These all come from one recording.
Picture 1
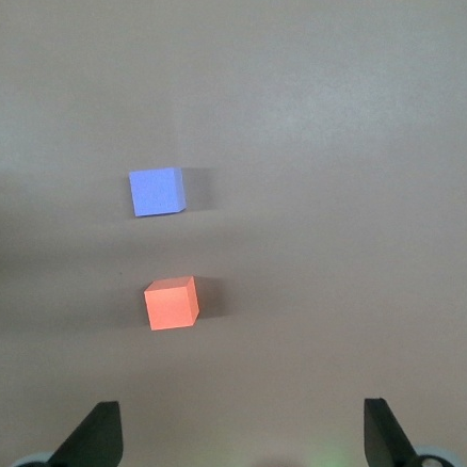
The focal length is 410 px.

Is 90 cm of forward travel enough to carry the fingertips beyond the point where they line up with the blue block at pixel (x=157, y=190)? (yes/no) Yes.
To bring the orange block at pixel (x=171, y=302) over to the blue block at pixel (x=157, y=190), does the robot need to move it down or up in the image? up
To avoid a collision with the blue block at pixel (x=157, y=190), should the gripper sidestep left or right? right
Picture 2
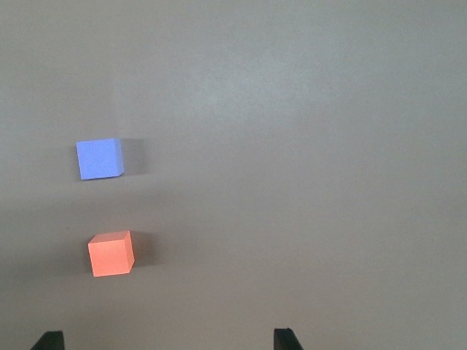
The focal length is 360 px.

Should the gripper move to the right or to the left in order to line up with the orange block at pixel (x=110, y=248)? left
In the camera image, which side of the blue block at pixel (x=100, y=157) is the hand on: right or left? right
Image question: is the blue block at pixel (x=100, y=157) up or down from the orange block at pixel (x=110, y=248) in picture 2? up
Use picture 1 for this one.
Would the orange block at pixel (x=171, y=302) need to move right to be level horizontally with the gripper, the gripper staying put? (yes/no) Yes.
